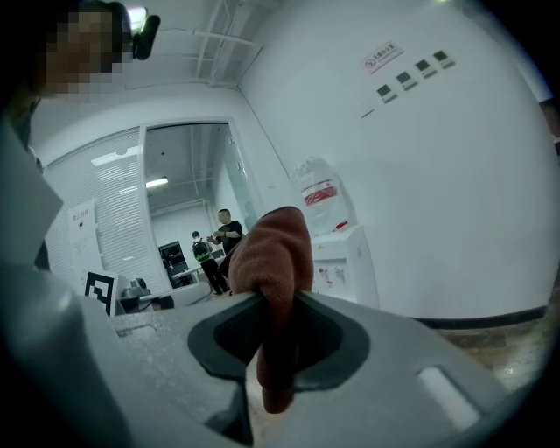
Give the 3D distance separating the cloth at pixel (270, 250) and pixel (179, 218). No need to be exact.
Looks like 197 in.
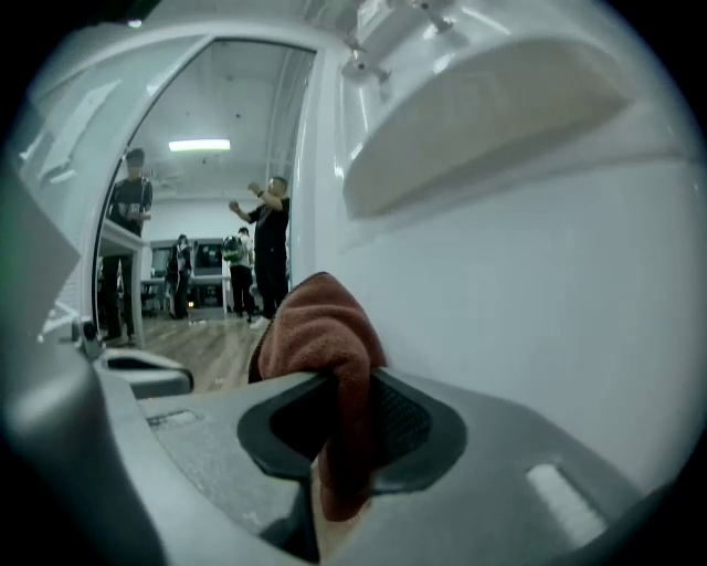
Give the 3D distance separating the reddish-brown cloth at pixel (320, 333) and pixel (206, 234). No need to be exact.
Looks like 195 in.
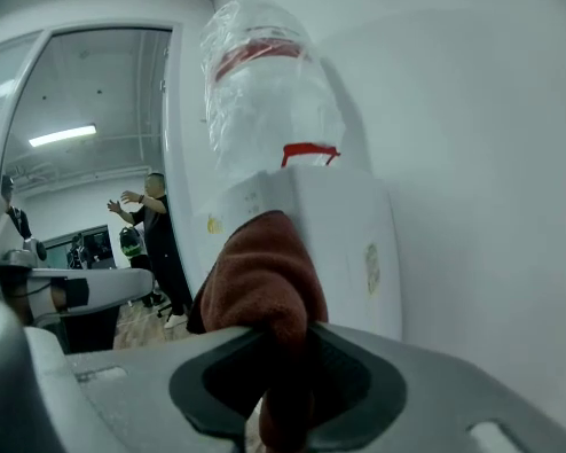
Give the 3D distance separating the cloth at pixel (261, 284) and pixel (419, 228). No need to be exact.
Looks like 13 in.
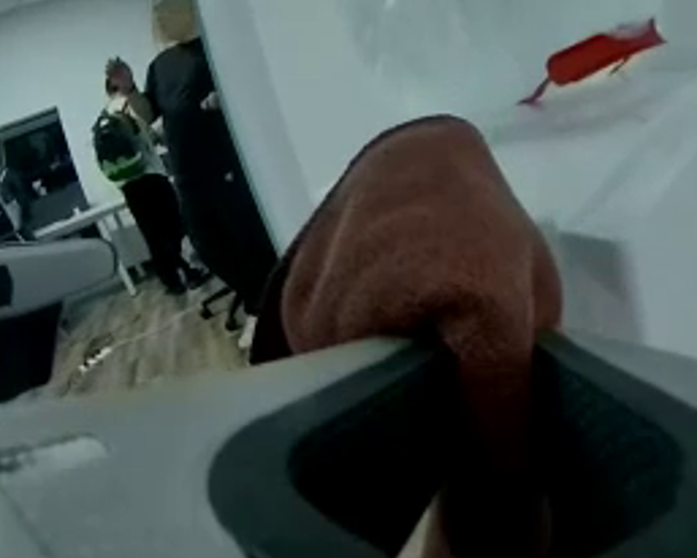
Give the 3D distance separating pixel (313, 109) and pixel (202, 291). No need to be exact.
Looks like 105 in.
